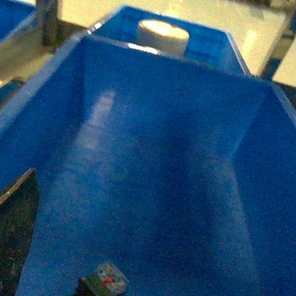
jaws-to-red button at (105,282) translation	46 mm left, 249 mm down, 126 mm forward
